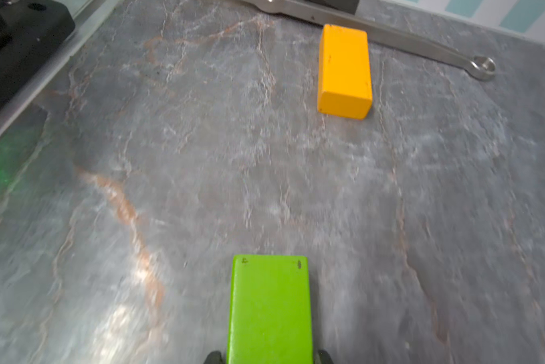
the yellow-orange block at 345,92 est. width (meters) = 0.031
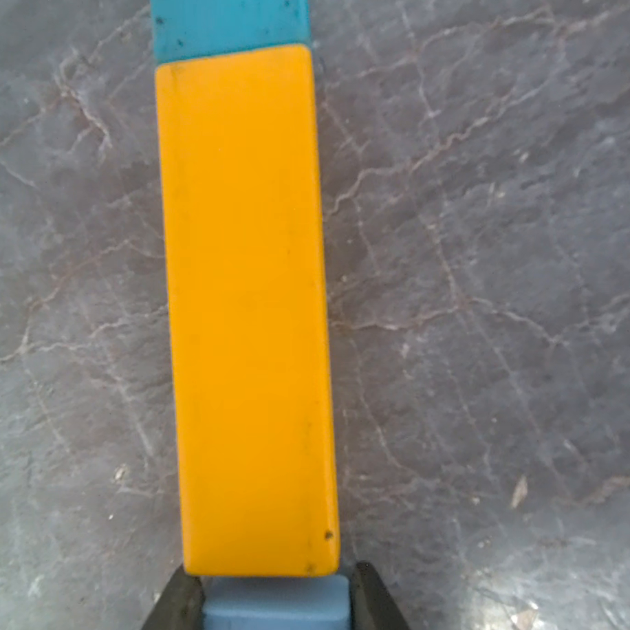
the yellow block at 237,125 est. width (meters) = 0.029
